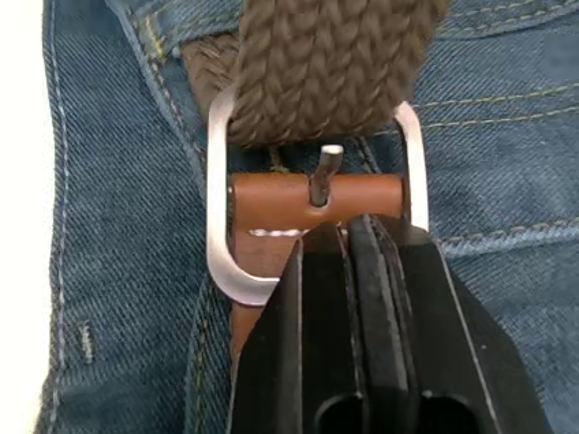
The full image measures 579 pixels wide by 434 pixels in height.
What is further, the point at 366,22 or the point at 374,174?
the point at 374,174

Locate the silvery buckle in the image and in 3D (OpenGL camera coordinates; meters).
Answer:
(217, 191), at (-0.012, 0.004, -0.096)

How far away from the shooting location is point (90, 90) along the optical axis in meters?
0.135

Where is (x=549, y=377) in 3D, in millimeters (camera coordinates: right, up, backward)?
(45, -28, -90)

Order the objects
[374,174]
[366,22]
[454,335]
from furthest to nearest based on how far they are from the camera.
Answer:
[374,174]
[366,22]
[454,335]

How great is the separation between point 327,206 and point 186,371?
0.124 feet

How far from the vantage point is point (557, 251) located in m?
0.100

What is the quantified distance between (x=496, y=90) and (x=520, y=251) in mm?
42

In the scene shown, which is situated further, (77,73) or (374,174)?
(77,73)

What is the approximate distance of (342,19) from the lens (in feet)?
0.267

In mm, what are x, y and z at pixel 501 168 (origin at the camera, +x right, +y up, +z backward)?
(44, 10, -109)

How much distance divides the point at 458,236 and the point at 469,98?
3.7 cm

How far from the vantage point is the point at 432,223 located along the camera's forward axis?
104mm

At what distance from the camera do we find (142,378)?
9.6cm

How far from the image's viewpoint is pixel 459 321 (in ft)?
0.206

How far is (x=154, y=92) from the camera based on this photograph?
5.05 inches

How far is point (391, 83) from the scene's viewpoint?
0.311 ft
